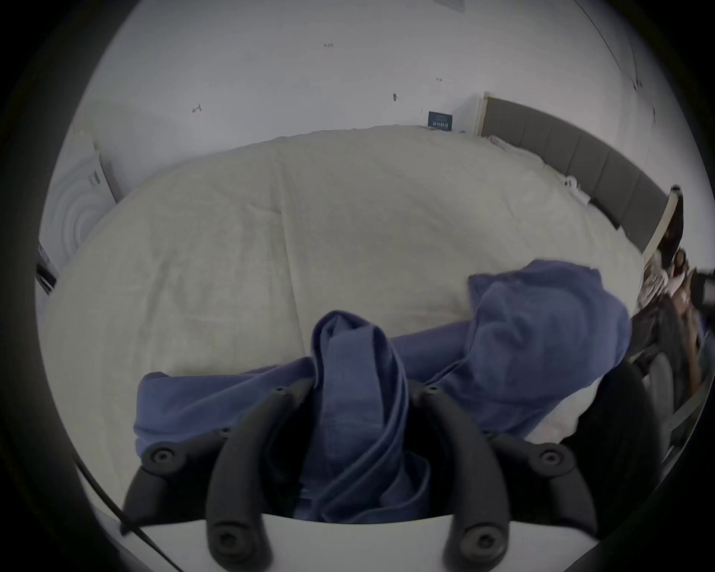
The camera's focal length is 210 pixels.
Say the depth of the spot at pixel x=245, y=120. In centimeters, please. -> Approximately 68.8 centimeters.
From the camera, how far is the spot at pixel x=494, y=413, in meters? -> Approximately 0.103 meters.
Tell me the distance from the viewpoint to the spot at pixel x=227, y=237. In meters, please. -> Approximately 0.224 meters.
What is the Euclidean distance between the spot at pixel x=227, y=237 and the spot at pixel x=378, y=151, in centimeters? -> Approximately 41.7 centimeters.
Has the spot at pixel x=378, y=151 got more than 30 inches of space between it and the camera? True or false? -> False.
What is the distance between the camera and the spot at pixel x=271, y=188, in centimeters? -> Approximately 30.6 centimeters.
